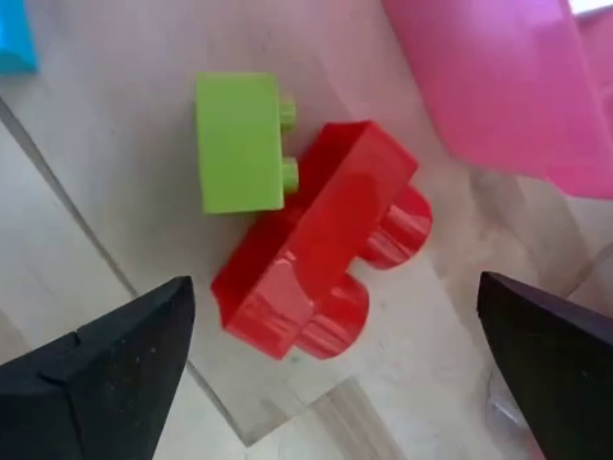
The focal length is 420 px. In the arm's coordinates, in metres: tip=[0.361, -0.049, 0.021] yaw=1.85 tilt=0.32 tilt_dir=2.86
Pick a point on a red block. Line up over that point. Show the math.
Red block: pixel (316, 276)
Going straight down, the gripper lands at: (343, 294)
Gap right in the picture ≈ -0.009 m
Gap up in the picture ≈ 0.006 m
Picture right, in the arm's axes = (cos(yaw), sin(yaw)) = (cos(1.85), sin(1.85)) = (-0.276, 0.961)
Picture up, in the arm's axes = (-sin(yaw), cos(yaw)) = (-0.961, -0.276)
Move = gap right × picture right + gap up × picture up = -0.009 × (-0.276, 0.961) + 0.006 × (-0.961, -0.276) = (-0.003, -0.010) m
Target = tip + move = (0.361, -0.049) + (-0.003, -0.010) = (0.358, -0.059) m
Length of the move = √((-0.003)² + (-0.010)²) = 0.010 m
Lined up before moving (within 0.02 m)? 0.010 < 0.02, so yes
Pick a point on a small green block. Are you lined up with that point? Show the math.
Small green block: pixel (240, 141)
Going straight down, the gripper lands at: (343, 294)
Gap right in the picture ≈ -0.027 m
Gap up in the picture ≈ 0.039 m
Picture right, in the arm's axes = (cos(yaw), sin(yaw)) = (cos(1.85), sin(1.85)) = (-0.276, 0.961)
Picture up, in the arm's axes = (-sin(yaw), cos(yaw)) = (-0.961, -0.276)
Move = gap right × picture right + gap up × picture up = -0.027 × (-0.276, 0.961) + 0.039 × (-0.961, -0.276) = (-0.030, -0.037) m
Target = tip + move = (0.361, -0.049) + (-0.030, -0.037) = (0.331, -0.086) m
Length of the move = √((-0.030)² + (-0.037)²) = 0.048 m
Lined up (within 0.02 m)? 0.048 ≥ 0.02, so no
